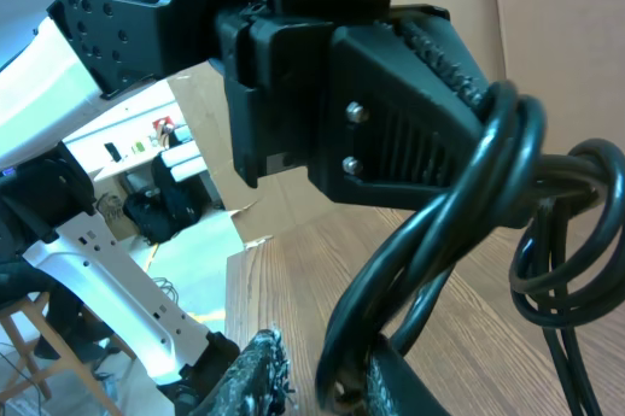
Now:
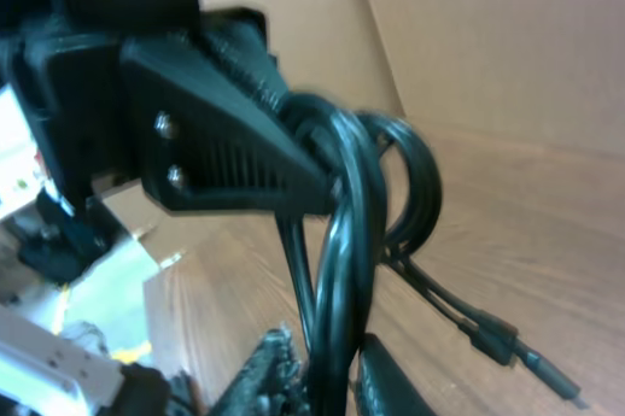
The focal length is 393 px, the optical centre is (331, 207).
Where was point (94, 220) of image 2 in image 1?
[190, 189]
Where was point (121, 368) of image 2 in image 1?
[207, 334]
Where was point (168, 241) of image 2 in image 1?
[256, 224]
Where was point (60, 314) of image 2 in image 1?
[146, 265]
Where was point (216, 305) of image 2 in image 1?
[291, 295]
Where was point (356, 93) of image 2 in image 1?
hidden
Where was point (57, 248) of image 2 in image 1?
[154, 208]
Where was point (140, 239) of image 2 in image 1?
[233, 216]
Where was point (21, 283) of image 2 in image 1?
[121, 232]
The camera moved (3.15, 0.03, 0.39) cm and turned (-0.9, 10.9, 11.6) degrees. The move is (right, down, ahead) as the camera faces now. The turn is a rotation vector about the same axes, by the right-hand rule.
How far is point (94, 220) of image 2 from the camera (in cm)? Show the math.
In image 1: (190, 189)
Lens distortion: small
Without the rotation = (190, 189) rotated by (0.9, -10.9, -11.6) degrees = (97, 220)
Shift in x = 97 − 94 = 3 px, too small to triangulate
Estimated depth ≈ 323.8 cm
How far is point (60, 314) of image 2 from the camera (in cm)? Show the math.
In image 1: (146, 265)
Lens distortion: small
Without the rotation = (146, 265) rotated by (0.9, -10.9, -11.6) degrees = (63, 313)
Shift in x = 63 − 60 = 3 px, too small to triangulate
Estimated depth ≈ 293.8 cm
